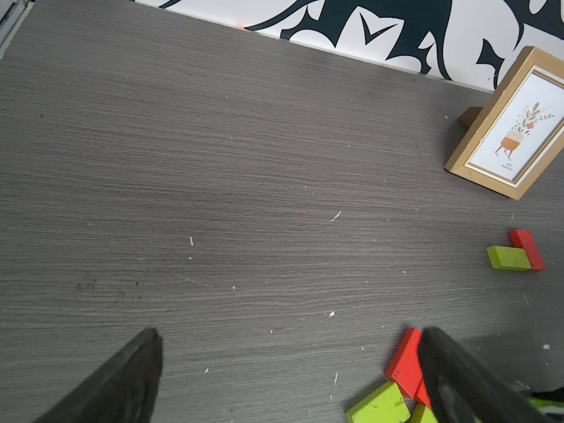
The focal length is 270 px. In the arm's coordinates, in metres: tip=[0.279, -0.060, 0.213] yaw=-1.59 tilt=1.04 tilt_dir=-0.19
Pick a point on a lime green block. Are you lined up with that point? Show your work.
Lime green block: at (379, 415)
Where the gripper would land if lowered vertically: (229, 359)
Gap right in the picture ≈ 0.147 m
Gap up in the picture ≈ -0.043 m
Picture right, in the arm's axes = (cos(yaw), sin(yaw)) = (cos(-1.59), sin(-1.59)) = (-0.019, -1.000)
Picture up, in the arm's axes = (-sin(yaw), cos(yaw)) = (1.000, -0.019)
Move = gap right · picture right + gap up · picture up = 0.147 · (-0.019, -1.000) + (-0.043) · (1.000, -0.019) = (-0.046, -0.146) m
Goal = tip + move = (0.279, -0.060) + (-0.046, -0.146) = (0.233, -0.206) m
Distance to move = √((-0.046)² + (-0.146)²) = 0.153 m
Lined up (within 0.02 m)? 0.153 ≥ 0.02, so no
